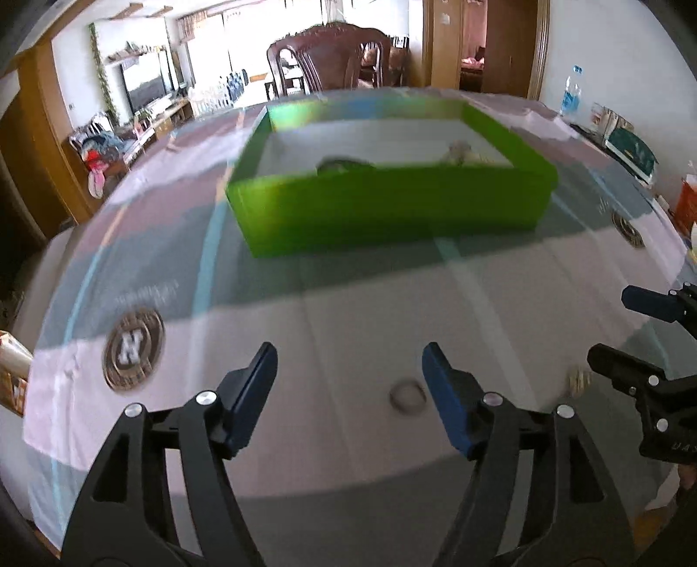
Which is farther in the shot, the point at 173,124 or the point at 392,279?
the point at 173,124

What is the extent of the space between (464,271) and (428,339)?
0.226 ft

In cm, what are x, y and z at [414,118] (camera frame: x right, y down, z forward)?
(8.9, -21.4, 31.2)

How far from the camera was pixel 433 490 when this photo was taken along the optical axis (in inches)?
4.15

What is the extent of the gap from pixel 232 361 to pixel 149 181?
15.91 inches

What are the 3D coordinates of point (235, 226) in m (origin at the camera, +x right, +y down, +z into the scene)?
(-0.112, -0.050, 0.247)

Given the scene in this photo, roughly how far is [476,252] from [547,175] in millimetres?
97

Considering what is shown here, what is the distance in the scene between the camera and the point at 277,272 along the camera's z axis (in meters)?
0.206

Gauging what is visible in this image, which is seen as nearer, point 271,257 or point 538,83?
point 271,257

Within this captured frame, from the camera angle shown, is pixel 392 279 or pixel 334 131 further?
pixel 334 131

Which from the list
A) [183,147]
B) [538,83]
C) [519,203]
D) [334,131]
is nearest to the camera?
[519,203]

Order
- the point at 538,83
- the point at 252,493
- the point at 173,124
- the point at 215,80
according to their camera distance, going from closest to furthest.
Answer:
the point at 252,493 → the point at 538,83 → the point at 173,124 → the point at 215,80

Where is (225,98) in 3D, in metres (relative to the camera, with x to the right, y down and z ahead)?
(-2.052, -2.950, 3.371)

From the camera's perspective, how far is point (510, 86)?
1.977 metres

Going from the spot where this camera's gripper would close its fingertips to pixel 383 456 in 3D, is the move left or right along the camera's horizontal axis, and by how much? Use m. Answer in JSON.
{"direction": "right", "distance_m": 0.019}

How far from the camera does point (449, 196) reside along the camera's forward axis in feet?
0.602

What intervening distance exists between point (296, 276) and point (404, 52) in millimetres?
2657

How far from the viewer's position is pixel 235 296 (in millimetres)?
194

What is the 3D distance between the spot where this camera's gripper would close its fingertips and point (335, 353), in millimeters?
36

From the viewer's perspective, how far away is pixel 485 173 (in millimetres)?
168

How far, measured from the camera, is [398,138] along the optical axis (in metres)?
0.326

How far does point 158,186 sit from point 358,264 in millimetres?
361

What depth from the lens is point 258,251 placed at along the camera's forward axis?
0.206m

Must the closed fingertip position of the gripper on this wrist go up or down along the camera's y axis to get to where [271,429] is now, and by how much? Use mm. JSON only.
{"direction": "down", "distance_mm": 54}

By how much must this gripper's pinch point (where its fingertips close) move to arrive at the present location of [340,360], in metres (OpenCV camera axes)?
(-0.005, 0.017, 0.030)

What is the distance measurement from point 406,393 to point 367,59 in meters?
3.375

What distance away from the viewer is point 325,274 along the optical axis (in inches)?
7.99
